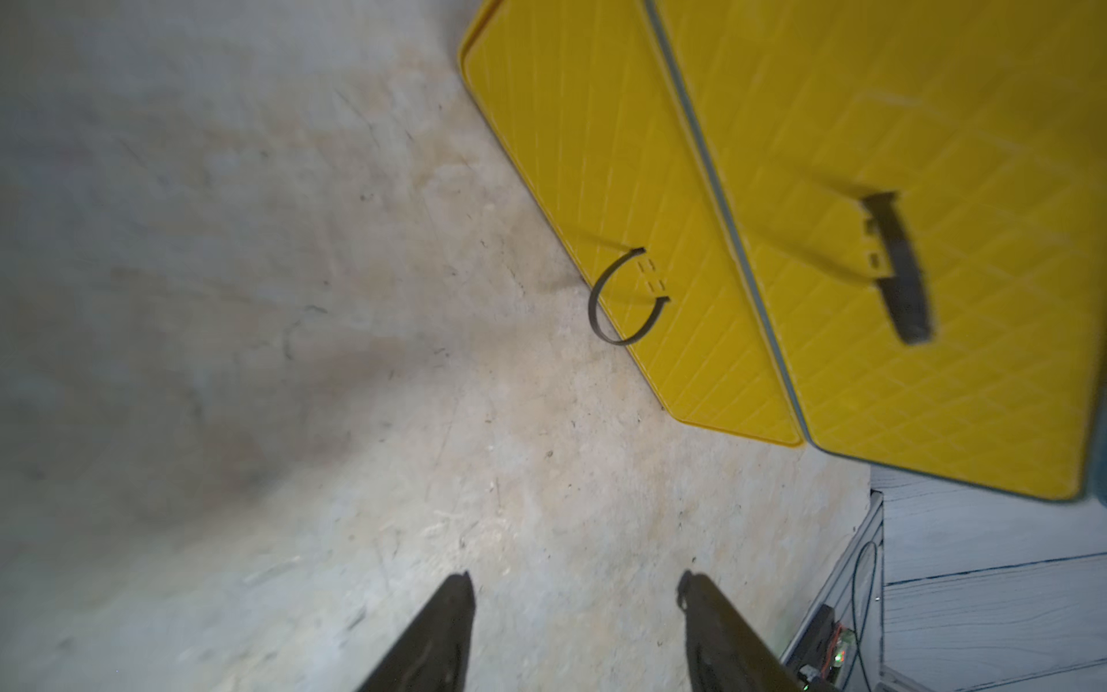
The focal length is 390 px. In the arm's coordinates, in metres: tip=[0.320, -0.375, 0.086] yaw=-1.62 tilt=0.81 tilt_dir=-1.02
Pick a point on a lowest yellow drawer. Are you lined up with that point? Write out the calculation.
Lowest yellow drawer: at (563, 68)
Where the gripper would land, going straight down: (445, 496)
Gap right in the picture ≈ 0.016 m
Gap up in the picture ≈ 0.129 m
Picture right, in the arm's axes = (cos(yaw), sin(yaw)) = (cos(-1.62), sin(-1.62)) = (-0.049, -0.999)
Picture up, in the arm's axes = (-sin(yaw), cos(yaw)) = (0.999, -0.049)
Move = gap right · picture right + gap up · picture up = 0.016 · (-0.049, -0.999) + 0.129 · (0.999, -0.049) = (0.128, -0.022) m
Target = tip + move = (0.320, -0.375) + (0.128, -0.022) = (0.448, -0.397) m
Distance to move = √(0.128² + (-0.022)²) = 0.130 m
Lined up (within 0.02 m)? 0.130 ≥ 0.02, so no
